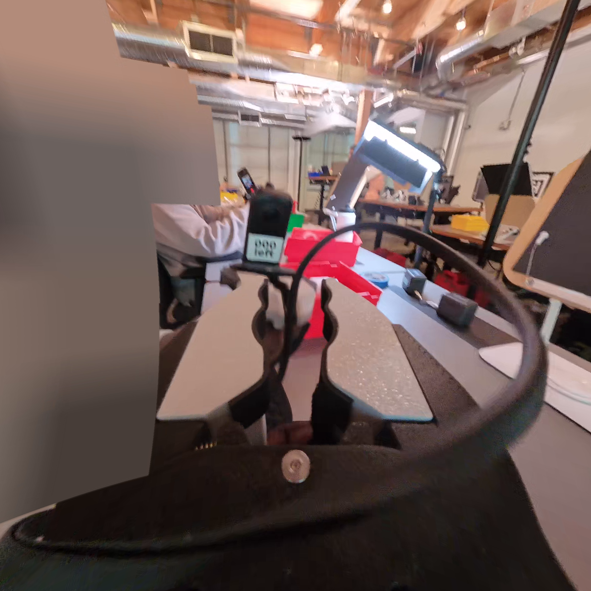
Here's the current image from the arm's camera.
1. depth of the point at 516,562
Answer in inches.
~1.6 inches
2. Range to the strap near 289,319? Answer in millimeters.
~159 millimeters
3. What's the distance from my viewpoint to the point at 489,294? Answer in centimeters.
~8.9 centimeters
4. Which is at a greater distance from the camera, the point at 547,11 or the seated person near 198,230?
The point at 547,11
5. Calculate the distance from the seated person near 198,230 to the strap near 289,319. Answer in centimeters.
~90.4 centimeters
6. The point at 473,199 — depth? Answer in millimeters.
~2795 millimeters
